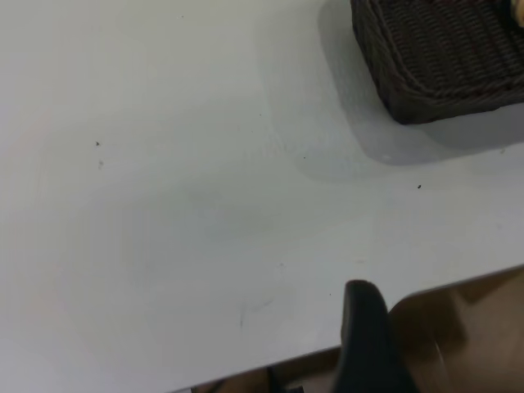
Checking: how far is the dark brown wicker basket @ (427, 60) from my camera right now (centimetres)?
48.7 cm.
